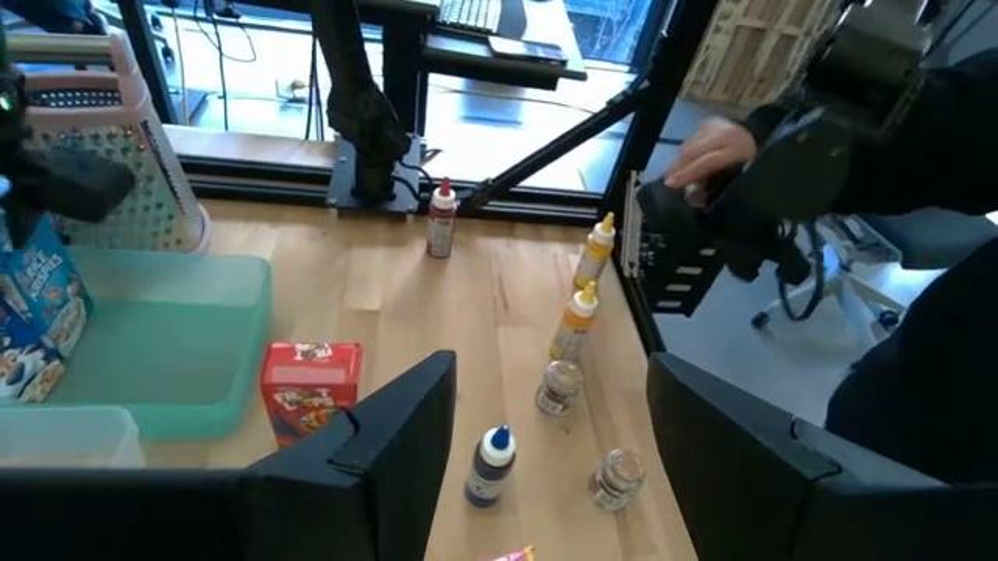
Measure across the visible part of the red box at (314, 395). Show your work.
Real span ≈ 7.1 cm
Edges: (262, 395), (356, 395)
Span in pixels = 356 − 262 = 94 px
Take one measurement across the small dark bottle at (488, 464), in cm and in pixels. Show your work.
Real span ≈ 3.1 cm
Edges: (472, 460), (508, 470)
Span in pixels = √((508 − 472)² + (470 − 460)²) = 37 px
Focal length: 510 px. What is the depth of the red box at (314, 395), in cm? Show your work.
Distance from the camera = focal length × real span ÷ span in pixels = 510 × 7.1 ÷ 94 = 38.5 cm
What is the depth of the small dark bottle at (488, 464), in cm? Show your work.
Distance from the camera = focal length × real span ÷ span in pixels = 510 × 3.1 ÷ 37 = 42.7 cm
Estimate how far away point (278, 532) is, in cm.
4.0
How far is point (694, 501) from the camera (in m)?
0.084
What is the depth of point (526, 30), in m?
1.171
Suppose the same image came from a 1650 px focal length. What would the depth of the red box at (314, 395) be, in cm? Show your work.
Distance from the camera = focal length × real span ÷ span in pixels = 1650 × 7.1 ÷ 94 = 124.6 cm
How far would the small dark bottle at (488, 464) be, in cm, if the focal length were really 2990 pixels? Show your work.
Distance from the camera = focal length × real span ÷ span in pixels = 2990 × 3.1 ÷ 37 = 250.5 cm
